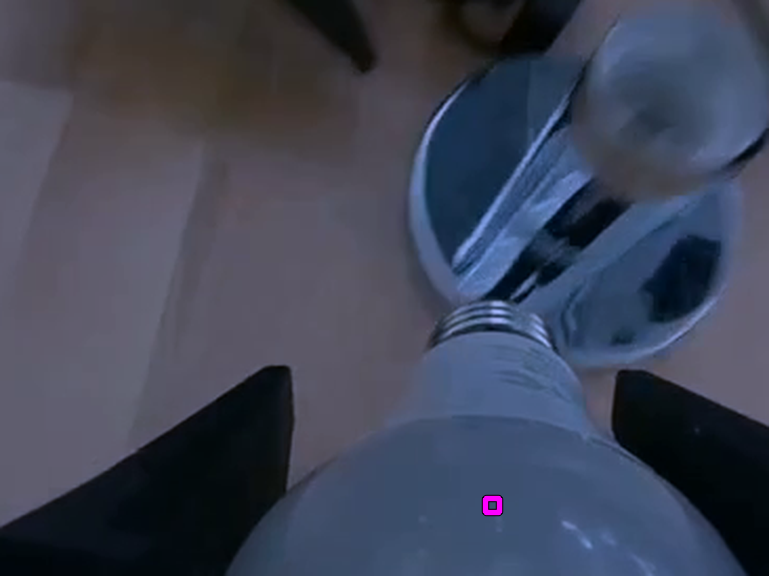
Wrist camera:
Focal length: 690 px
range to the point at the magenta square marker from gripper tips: 4.8 centimeters
